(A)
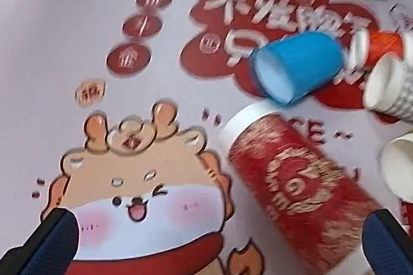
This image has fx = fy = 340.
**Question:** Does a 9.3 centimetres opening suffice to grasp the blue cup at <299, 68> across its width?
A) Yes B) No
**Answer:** A

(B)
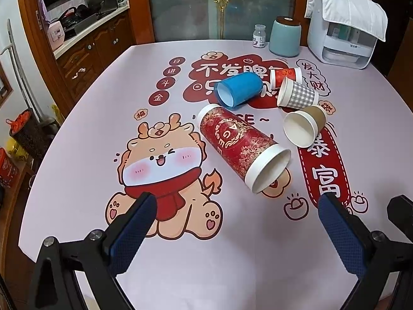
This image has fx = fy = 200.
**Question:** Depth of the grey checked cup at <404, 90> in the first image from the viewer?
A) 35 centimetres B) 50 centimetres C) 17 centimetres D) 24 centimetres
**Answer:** A

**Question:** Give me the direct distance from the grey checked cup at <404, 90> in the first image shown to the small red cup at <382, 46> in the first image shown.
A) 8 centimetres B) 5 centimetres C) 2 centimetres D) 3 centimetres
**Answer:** A

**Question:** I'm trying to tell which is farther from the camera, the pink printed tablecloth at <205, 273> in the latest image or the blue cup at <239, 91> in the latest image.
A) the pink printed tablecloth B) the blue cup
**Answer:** B

